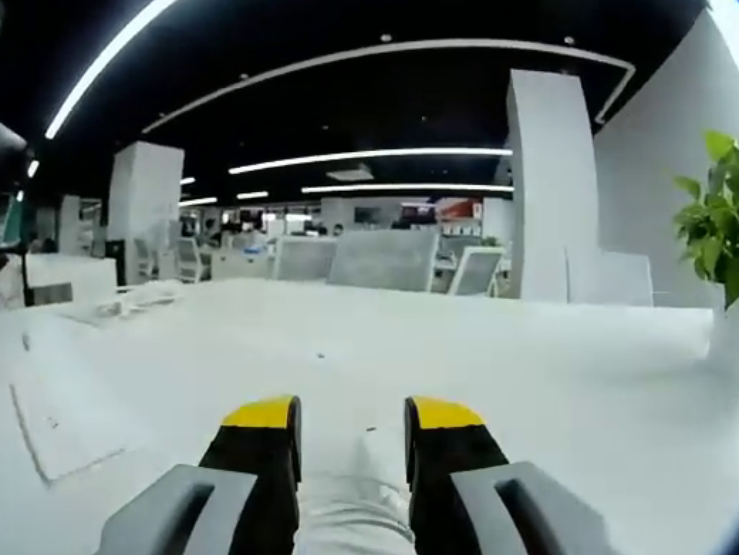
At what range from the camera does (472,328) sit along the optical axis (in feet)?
1.737

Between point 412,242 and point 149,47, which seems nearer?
point 412,242

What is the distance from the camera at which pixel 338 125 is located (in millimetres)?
3865

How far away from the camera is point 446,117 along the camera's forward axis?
340.8 cm

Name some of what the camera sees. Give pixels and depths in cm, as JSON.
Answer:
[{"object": "broad smooth counter", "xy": [539, 399], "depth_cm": 25.7}]

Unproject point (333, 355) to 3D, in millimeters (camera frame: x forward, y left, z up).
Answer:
(391, 48, -104)

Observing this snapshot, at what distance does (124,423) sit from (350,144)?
15.670ft

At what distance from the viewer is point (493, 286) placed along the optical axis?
177.1 cm

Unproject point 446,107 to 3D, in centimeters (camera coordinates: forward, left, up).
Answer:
(315.6, -96.9, 204.7)

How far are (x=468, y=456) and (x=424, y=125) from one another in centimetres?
428.5

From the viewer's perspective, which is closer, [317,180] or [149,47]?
[149,47]

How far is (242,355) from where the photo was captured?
14.21 inches

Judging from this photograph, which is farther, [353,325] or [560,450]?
[353,325]

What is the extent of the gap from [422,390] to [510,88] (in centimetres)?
299.3

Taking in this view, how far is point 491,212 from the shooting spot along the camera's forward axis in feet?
14.614

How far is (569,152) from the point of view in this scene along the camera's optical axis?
6.561ft

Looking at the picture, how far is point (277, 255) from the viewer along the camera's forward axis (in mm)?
1777

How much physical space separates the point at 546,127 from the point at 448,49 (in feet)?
3.617
